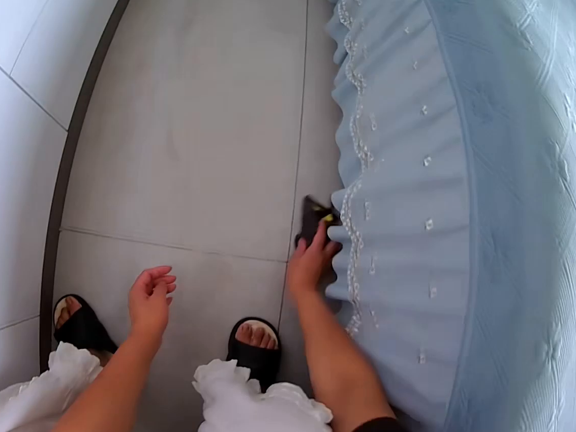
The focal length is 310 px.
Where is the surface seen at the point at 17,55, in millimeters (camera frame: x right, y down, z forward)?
(-357, -226, 263)

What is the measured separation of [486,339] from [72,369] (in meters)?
0.506

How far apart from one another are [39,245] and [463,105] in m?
0.669

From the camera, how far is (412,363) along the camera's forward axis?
0.311 m

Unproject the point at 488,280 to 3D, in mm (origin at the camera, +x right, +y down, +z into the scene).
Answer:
(191, 59, 246)

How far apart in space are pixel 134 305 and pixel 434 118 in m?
0.476

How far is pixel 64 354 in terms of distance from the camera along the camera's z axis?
1.121 feet

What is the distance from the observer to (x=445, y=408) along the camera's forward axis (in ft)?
0.809

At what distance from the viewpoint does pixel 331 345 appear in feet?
1.283

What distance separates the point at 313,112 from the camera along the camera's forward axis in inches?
27.32

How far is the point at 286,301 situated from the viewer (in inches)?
24.52

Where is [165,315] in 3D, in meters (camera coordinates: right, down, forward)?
(-0.175, 0.146, 0.415)

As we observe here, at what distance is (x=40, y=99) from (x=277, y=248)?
0.534 meters

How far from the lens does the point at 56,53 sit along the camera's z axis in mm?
359

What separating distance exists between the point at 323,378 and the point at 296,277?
0.750 feet

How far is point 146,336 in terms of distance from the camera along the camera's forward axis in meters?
0.360

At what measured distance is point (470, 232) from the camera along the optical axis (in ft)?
0.929
